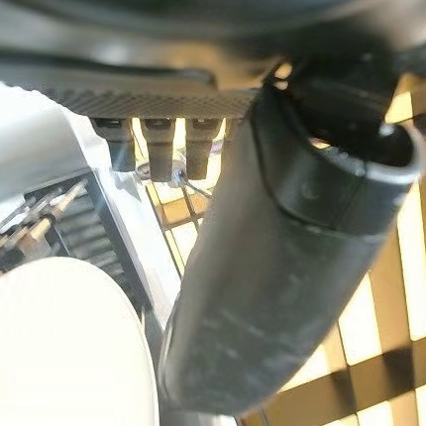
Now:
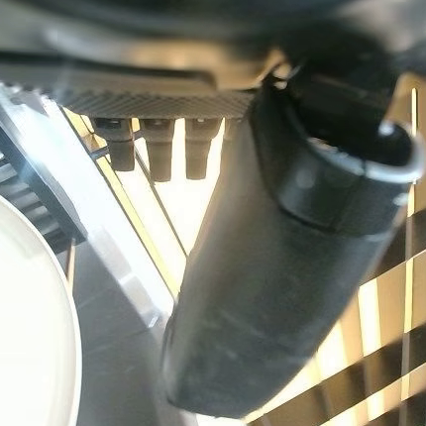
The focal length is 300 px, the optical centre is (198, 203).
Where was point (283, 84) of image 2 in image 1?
on the gripper
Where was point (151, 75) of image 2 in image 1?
on the gripper
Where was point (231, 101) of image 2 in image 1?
on the gripper
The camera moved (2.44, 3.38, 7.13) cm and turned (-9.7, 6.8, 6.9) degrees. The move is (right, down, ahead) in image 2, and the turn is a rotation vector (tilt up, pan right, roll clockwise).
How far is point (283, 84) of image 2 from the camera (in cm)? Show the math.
Match in image 1: it moves with the camera, so can't triangulate
Depth by eye ≈ 5.2 cm
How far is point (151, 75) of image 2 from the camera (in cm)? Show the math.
Match in image 1: it moves with the camera, so can't triangulate
Depth by eye ≈ 5.4 cm
